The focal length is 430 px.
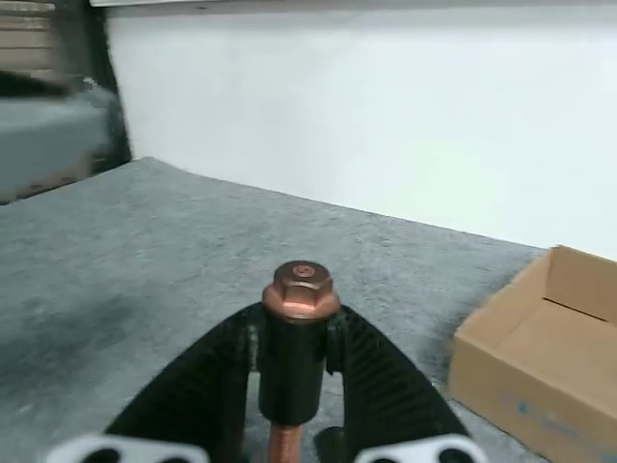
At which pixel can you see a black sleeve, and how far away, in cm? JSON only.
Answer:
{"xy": [291, 370], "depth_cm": 12.0}

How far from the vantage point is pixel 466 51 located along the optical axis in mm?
421

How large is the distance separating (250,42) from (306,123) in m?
0.12

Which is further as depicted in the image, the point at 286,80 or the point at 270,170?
the point at 270,170

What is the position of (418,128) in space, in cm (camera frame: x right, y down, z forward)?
(10.8, -11.2, 47.5)

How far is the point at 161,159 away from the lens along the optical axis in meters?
0.74

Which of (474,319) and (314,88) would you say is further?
(314,88)

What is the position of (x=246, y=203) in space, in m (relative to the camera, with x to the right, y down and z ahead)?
(-0.100, -0.039, 0.588)

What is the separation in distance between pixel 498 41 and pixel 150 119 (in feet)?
1.78

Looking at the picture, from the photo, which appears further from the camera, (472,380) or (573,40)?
(573,40)

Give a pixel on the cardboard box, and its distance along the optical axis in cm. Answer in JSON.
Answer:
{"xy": [525, 387], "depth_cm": 23.3}

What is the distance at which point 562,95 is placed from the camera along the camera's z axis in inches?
15.45

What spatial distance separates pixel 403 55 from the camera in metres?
0.46

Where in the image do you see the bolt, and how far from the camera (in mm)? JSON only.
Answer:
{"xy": [304, 290], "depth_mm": 115}

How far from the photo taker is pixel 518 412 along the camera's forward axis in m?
0.24

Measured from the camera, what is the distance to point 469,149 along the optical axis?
17.91 inches

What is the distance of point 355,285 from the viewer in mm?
397

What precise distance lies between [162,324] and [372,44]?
0.35 meters

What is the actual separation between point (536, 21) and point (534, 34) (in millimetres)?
10

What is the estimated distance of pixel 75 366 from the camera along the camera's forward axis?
0.31 meters
